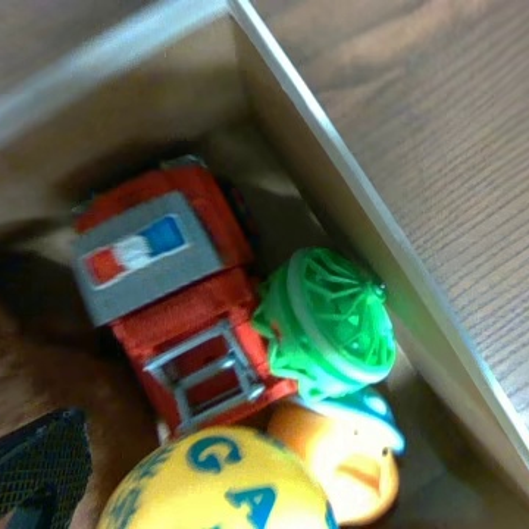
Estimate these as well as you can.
(1) How far away along the pointing direction is the small round green plastic toy from the gripper fingertips in cm? Tell me briefly.
Solution: Roughly 5.1 centimeters.
(2) How far must I translate sideways so my jaws align with the small round green plastic toy in cm? Tell me briefly.
Solution: 0.4 centimeters right, more or less.
